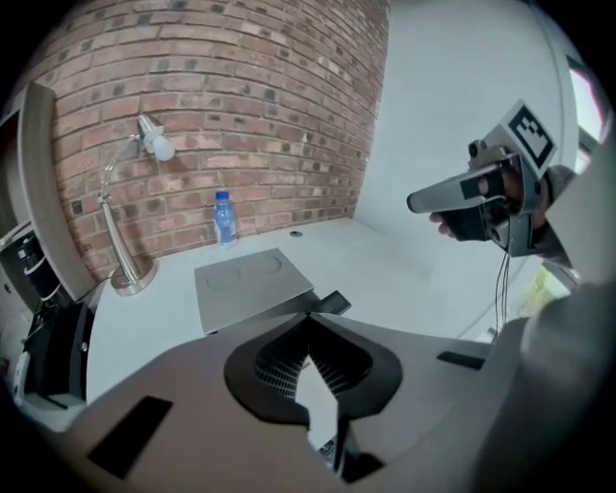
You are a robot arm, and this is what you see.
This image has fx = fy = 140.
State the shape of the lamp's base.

Round

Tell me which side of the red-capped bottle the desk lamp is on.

The bottle's cap is blue, not red, and the lamp is to the left of it.

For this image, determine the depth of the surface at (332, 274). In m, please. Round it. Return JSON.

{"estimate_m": 0.46}

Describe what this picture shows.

A wide-angle view over a gripper shows a white table with a metallic lamp, a plastic bottle and a flat grey box-like object in front of a brick wall, while a hand at the right holds a device with a black-and-white marker.

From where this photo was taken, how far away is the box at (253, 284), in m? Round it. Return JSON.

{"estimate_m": 0.31}

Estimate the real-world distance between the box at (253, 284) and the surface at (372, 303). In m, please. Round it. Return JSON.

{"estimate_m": 0.32}

